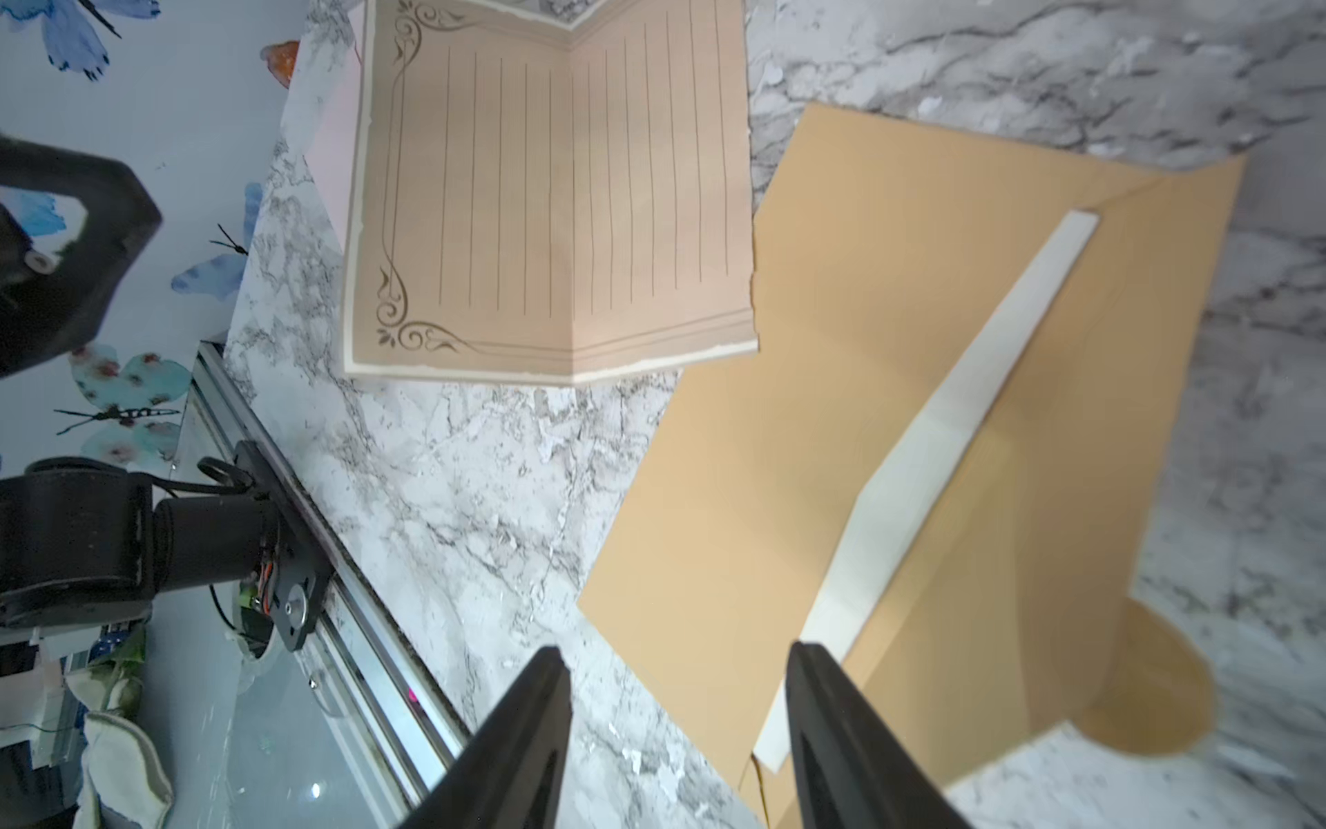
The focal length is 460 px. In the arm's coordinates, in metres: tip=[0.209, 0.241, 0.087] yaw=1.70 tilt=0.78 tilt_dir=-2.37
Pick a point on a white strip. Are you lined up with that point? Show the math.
White strip: at (905, 488)
Spot straight below the gripper: (787, 595)
Gap right in the picture ≈ 0.039 m
Gap up in the picture ≈ 0.035 m
Picture right, in the arm's axes = (cos(yaw), sin(yaw)) = (cos(1.70), sin(1.70)) = (-0.129, 0.992)
Picture up, in the arm's axes = (-sin(yaw), cos(yaw)) = (-0.992, -0.129)
Move = gap right · picture right + gap up · picture up = 0.039 · (-0.129, 0.992) + 0.035 · (-0.992, -0.129) = (-0.040, 0.034) m
Target = tip + move = (0.209, 0.241) + (-0.040, 0.034) = (0.169, 0.275) m
Distance to move = √((-0.040)² + 0.034²) = 0.052 m
Lined up (within 0.02 m)? 0.052 ≥ 0.02, so no
